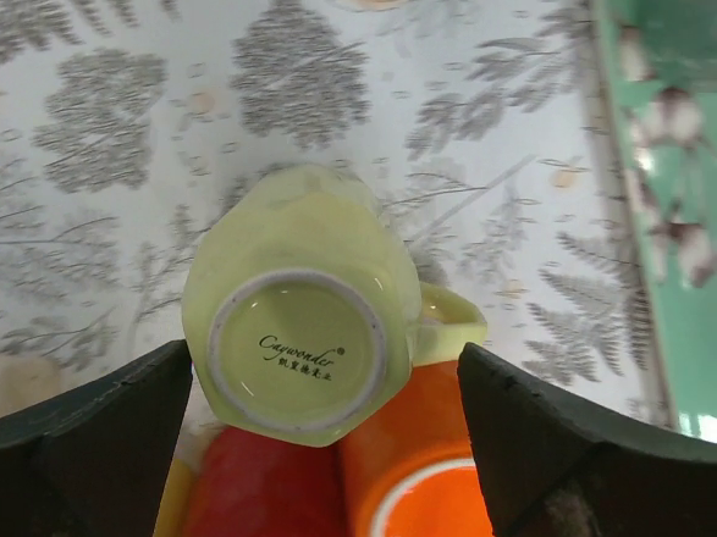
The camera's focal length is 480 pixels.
Query: If the pale yellow mug at pixel <296, 313> and the orange mug at pixel <425, 504> were lined up directly in front of the lens without changing how far each is from it, which would be at least partly hidden, the orange mug at pixel <425, 504> or the pale yellow mug at pixel <296, 313>?
Result: The orange mug
Query: If this photo were mirrored horizontally, which would appear on the right, the orange mug at pixel <425, 504> or the pale yellow mug at pixel <296, 313>?
Result: The pale yellow mug
Query: Suppose the pale yellow mug at pixel <296, 313> is rotated so it points at the orange mug at pixel <425, 504>. Does it then point left or right in the camera's view?
Result: Right
Query: Moving straight from the camera at a steady speed, which of the pale yellow mug at pixel <296, 313> or the orange mug at pixel <425, 504> would be reached later?
Result: The orange mug
